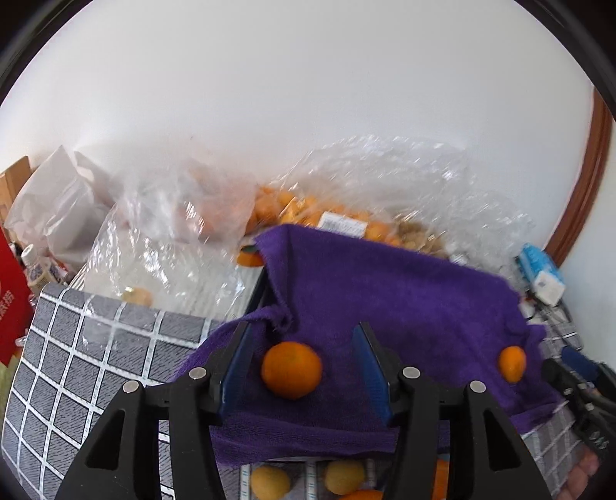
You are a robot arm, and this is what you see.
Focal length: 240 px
is the spot at pixel 403,253 closer than 15 in to the camera
a: No
b: Yes
b: Yes
Give the depth of the spot at pixel 420,159 relative to the camera.
a: 28.1 in
b: 43.0 in
c: 18.3 in
d: 11.9 in
d: 11.9 in
Depth of the spot at pixel 311,138 from the viewer?
a: 12.4 in
b: 1.6 in
c: 3.2 in
d: 6.3 in
a: 12.4 in
Tell me how far into the scene the spot at pixel 337,317 sits, measured from the camera.
a: 8.3 in
b: 4.0 in
c: 1.9 in
a: 8.3 in
At what distance from the camera does the spot at pixel 266,137 appear?
a: 12.4 in
b: 6.9 in
c: 22.4 in
d: 40.4 in
a: 12.4 in
Can you tell how far the spot at pixel 189,182 is from the camera?
a: 9.1 in
b: 5.9 in
c: 14.2 in
a: 9.1 in
What is the distance between the camera and the spot at pixel 348,69?
a: 9.7 in
b: 2.4 in
c: 4.8 in
a: 9.7 in
